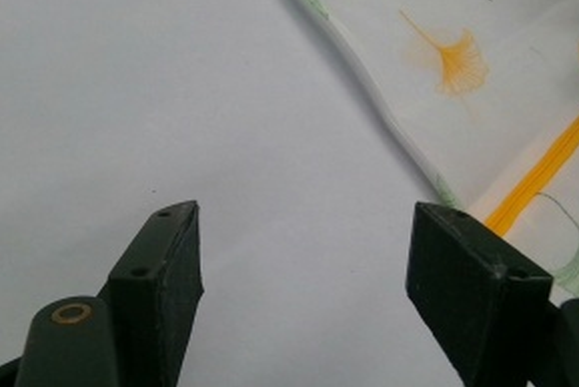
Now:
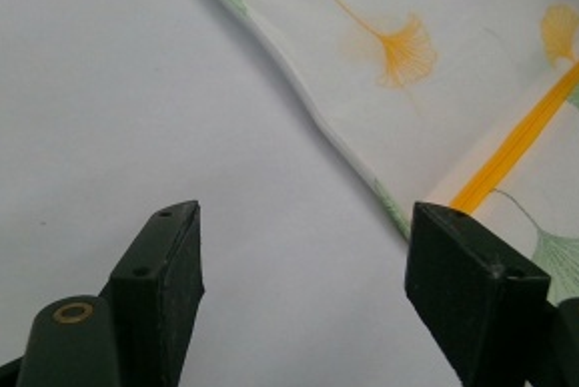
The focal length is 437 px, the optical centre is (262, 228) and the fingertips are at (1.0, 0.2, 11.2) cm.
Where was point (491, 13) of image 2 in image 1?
[535, 33]
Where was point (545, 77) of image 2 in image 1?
out of view
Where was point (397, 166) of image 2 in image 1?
[456, 165]
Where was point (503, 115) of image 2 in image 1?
[546, 127]
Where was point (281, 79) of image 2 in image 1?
[354, 80]
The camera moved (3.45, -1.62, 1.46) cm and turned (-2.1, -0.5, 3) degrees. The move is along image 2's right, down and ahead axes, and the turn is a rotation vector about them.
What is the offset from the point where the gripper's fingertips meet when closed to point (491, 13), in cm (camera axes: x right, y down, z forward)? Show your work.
Match in image 1: (535, 33)
Lens distortion: small
Corrected for the turn = (535, 33) rotated by (2.1, 0.5, -3) degrees = (534, -2)
Parallax in x = 534 - 491 = 43 px
Pixels from centre = 534 - 262 = 272 px
Depth = (focal length × move right - pixels from centre × move ahead) / parallax = (437 × 3.45 - 272 × 1.46) / 43 = (1507.65 - 397.12) / 43 = 1110.53 / 43 = 25.8 cm
Right of the camera ≈ 13.7 cm
Down from the camera ≈ -12.9 cm
Offset = (right, down, depth) - fingertips = (13.7, -12.9, 25.8) - (1.0, 0.2, 11.2) = (12.7, -13.1, 14.6) cm
Is that point where the fingertips would close? no
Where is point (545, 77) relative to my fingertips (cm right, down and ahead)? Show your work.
Match in image 1: out of view, so can't triangulate
Depth ≈ 25.2 cm
Right of the camera ≈ 16.5 cm
Down from the camera ≈ -8.9 cm
Offset = (right, down, depth) - fingertips = (16.5, -8.9, 25.2) - (1.0, 0.2, 11.2) = (15.5, -9.1, 14.0) cm
Is that point where the fingertips would close? no
